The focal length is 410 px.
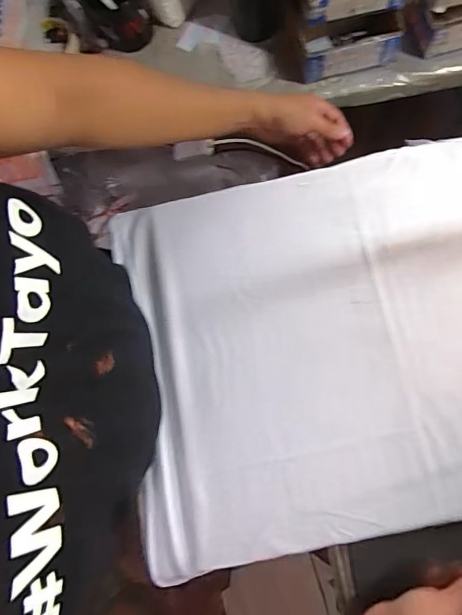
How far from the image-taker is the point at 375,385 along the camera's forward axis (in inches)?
18.36

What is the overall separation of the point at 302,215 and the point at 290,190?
36 millimetres

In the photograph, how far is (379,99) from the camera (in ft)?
2.046

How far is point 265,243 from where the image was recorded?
476mm

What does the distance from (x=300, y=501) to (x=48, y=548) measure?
11.27 inches

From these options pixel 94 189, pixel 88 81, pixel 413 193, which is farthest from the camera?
pixel 94 189

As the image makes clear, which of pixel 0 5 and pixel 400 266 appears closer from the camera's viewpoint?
pixel 400 266

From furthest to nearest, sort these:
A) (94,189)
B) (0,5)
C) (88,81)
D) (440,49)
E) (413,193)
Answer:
1. (94,189)
2. (0,5)
3. (440,49)
4. (413,193)
5. (88,81)

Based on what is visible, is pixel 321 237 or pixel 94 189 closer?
pixel 321 237

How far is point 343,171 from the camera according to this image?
0.470 m

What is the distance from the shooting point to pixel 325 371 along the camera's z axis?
480 mm

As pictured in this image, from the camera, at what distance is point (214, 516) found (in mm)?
477

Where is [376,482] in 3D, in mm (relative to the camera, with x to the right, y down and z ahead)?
(157, 175, 450)

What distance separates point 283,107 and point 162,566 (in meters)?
0.517

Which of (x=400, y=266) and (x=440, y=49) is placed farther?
(x=440, y=49)

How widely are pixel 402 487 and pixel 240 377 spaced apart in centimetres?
20.2

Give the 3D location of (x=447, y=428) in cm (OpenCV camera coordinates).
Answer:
(23.7, 12.5, 44.2)

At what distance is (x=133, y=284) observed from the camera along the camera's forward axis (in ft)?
1.615

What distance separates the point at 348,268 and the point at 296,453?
0.210 metres

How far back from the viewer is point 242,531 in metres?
0.470

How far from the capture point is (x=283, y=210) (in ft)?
1.547

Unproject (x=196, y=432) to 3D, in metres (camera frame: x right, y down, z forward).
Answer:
(-0.031, 0.130, 0.495)

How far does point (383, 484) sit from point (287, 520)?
0.347 feet
